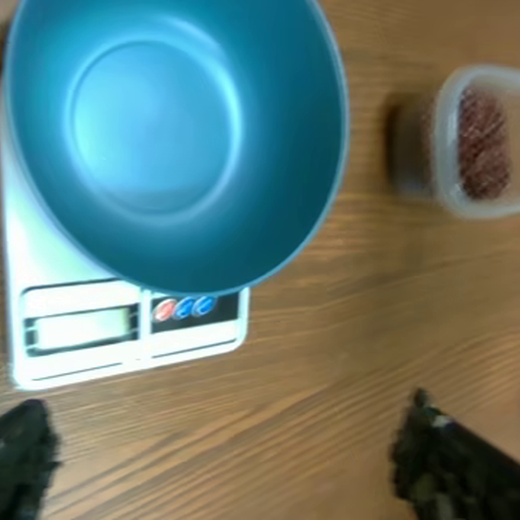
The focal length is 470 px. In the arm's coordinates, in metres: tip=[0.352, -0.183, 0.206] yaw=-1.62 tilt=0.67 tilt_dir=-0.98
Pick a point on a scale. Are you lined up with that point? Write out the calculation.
Scale: at (96, 328)
Going straight down, the gripper lands at: (43, 296)
Gap right in the picture ≈ 0.029 m
Gap up in the picture ≈ -0.023 m
Picture right, in the arm's axes = (cos(yaw), sin(yaw)) = (cos(-1.62), sin(-1.62)) = (-0.049, -0.999)
Picture up, in the arm's axes = (-sin(yaw), cos(yaw)) = (0.999, -0.049)
Move = gap right × picture right + gap up × picture up = 0.029 × (-0.049, -0.999) + (-0.023) × (0.999, -0.049) = (-0.024, -0.028) m
Target = tip + move = (0.352, -0.183) + (-0.024, -0.028) = (0.328, -0.211) m
Distance to move = √((-0.024)² + (-0.028)²) = 0.037 m
Lined up (within 0.02 m)? 0.037 ≥ 0.02, so no
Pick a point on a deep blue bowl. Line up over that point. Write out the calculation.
Deep blue bowl: at (177, 92)
Going straight down, the gripper lands at: (43, 296)
Gap right in the picture ≈ 0.071 m
Gap up in the picture ≈ 0.116 m
Picture right, in the arm's axes = (cos(yaw), sin(yaw)) = (cos(-1.62), sin(-1.62)) = (-0.049, -0.999)
Picture up, in the arm's axes = (-sin(yaw), cos(yaw)) = (0.999, -0.049)
Move = gap right × picture right + gap up × picture up = 0.071 × (-0.049, -0.999) + 0.116 × (0.999, -0.049) = (0.112, -0.077) m
Target = tip + move = (0.352, -0.183) + (0.112, -0.077) = (0.464, -0.260) m
Distance to move = √(0.112² + (-0.077)²) = 0.136 m
Lined up before the move (within 0.02 m)? 0.136 ≥ 0.02, so no
